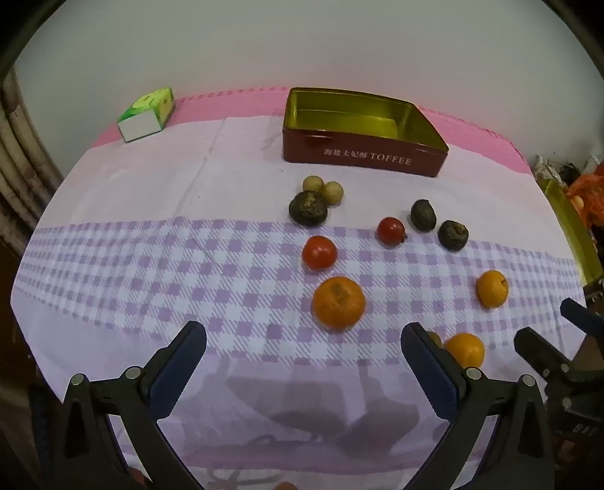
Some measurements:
### Does the checked cloth at (151, 271) appear closer to the camera than pixel (491, 239) in this picture? Format: JSON
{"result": true}

### Which one's nearer, the red toffee tin at (362, 156) or pixel (335, 447)? Format: JSON
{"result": "pixel (335, 447)"}

### the depth at pixel (293, 401)? In millimetres, please. Format: JSON
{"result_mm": 176}

### Let me know whether pixel (217, 224) is farther from the camera than 100 mm. Format: JSON
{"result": true}

### what depth is pixel (271, 153) at
In millimetres, please. Format: JSON
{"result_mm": 349}

